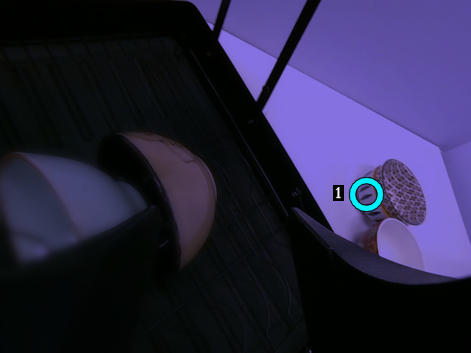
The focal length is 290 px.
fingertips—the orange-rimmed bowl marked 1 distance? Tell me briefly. That's about 41.0 cm.
